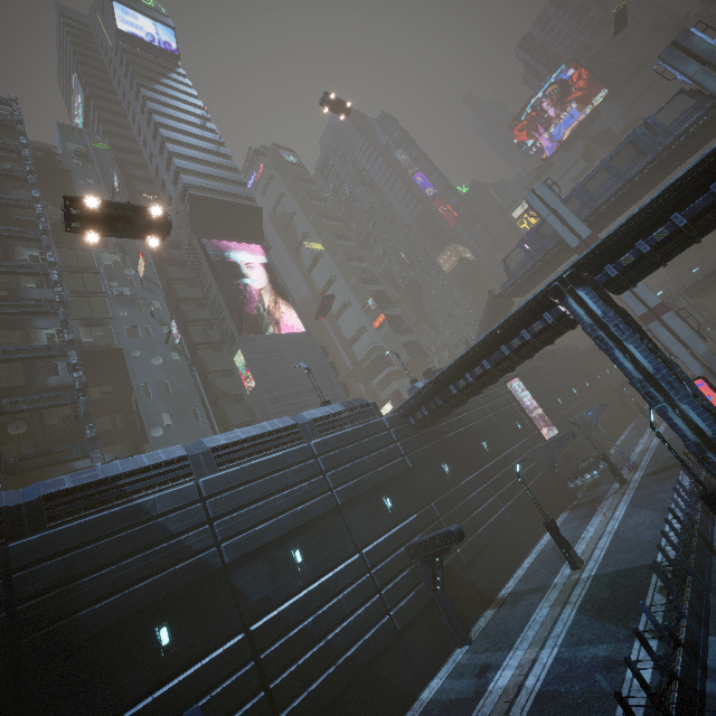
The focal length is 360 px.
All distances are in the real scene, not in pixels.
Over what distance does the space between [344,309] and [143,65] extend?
150 ft

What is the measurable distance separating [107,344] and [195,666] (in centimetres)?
2611

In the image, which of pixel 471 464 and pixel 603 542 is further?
pixel 471 464

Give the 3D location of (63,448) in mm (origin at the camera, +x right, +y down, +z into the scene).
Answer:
(-18540, 5664, 22516)

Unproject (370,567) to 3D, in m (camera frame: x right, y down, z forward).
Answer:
(0.62, 10.15, 17.33)

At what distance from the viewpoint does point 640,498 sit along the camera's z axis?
22.5m

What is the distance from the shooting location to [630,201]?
3616 cm

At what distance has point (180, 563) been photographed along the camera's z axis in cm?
1360

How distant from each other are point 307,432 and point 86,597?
11.2 meters

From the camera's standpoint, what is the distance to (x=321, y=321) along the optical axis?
70188mm

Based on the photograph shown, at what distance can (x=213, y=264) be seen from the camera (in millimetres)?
60625

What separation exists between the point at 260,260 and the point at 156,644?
141 feet

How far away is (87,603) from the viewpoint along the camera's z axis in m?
11.5

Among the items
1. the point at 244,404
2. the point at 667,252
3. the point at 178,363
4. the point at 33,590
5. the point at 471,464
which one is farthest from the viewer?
the point at 244,404

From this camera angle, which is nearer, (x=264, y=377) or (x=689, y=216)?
(x=689, y=216)

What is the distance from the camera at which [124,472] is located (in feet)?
48.0

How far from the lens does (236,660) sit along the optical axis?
1266 cm

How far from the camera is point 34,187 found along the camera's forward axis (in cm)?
3281

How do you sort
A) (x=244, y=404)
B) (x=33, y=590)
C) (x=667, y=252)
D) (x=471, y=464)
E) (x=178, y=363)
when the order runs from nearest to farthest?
(x=33, y=590)
(x=667, y=252)
(x=471, y=464)
(x=178, y=363)
(x=244, y=404)

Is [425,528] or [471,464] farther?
[471,464]

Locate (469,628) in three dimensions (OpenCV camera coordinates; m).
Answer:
(5.78, 14.03, 18.59)

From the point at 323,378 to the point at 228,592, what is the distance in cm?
2563

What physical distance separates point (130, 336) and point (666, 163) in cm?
5043
